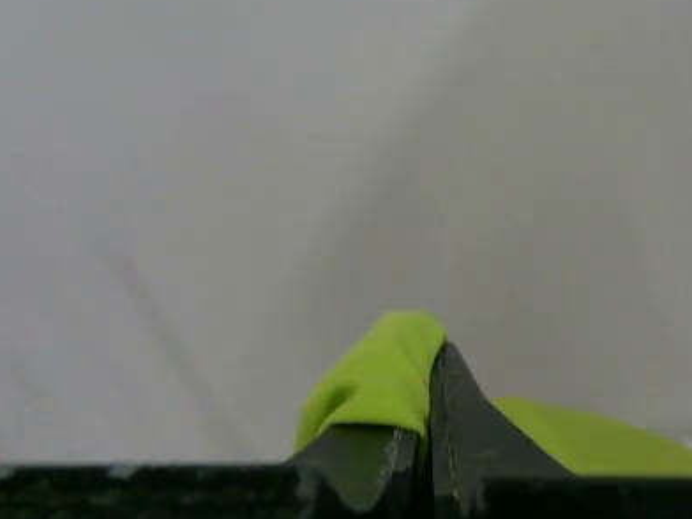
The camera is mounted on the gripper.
Question: Between pixel (477, 403) and pixel (410, 343), what's closest to the camera?
Answer: It's pixel (477, 403).

Question: Which is nearer to the camera, would you say: pixel (417, 348) or pixel (426, 451)?
Answer: Pixel (426, 451), by the look of it.

Question: how far pixel (417, 348) from pixel (477, 403)
Answer: They're about 1.2 inches apart.

Question: what's the real distance pixel (433, 399) to pixel (468, 421)
Answer: Looks like 0.4 inches.

Question: Is pixel (556, 514) nearer to the camera than pixel (433, 399), or the other way round?
Answer: Pixel (556, 514), by the look of it.

Question: What depth would a depth sensor at the camera report for pixel (468, 421)?
Answer: The camera is 3.6 inches from pixel (468, 421).

